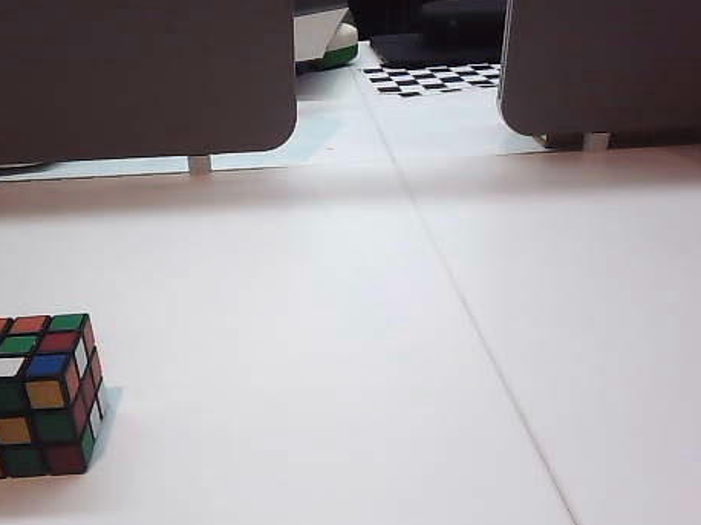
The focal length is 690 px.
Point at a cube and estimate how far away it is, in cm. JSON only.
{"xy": [20, 384], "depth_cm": 30.8}
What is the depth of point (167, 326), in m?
0.45
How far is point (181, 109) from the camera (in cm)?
67.2
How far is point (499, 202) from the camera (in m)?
0.60
